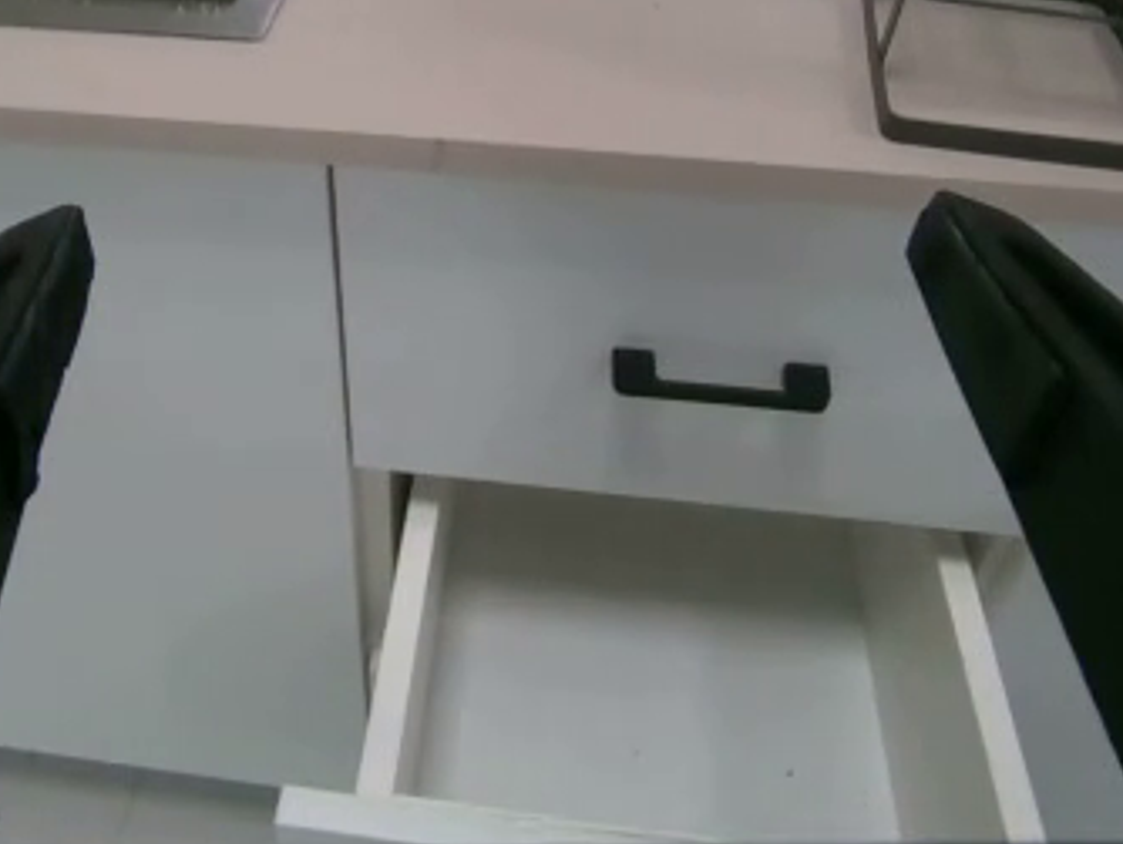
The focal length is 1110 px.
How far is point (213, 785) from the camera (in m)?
0.931
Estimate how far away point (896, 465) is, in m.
0.552
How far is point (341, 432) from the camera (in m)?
0.579
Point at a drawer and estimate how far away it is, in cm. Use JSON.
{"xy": [684, 674], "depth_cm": 69.7}
